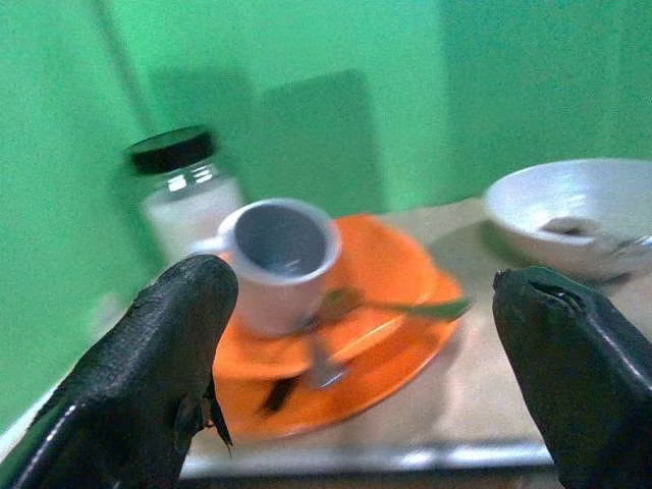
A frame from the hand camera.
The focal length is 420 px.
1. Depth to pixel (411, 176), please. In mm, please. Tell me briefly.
Approximately 475 millimetres.
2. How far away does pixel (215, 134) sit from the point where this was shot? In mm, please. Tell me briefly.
Maybe 481 millimetres.
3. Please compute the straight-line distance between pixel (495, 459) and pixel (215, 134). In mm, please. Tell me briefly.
Straight line: 419 millimetres.
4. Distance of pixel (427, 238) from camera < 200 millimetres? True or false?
false
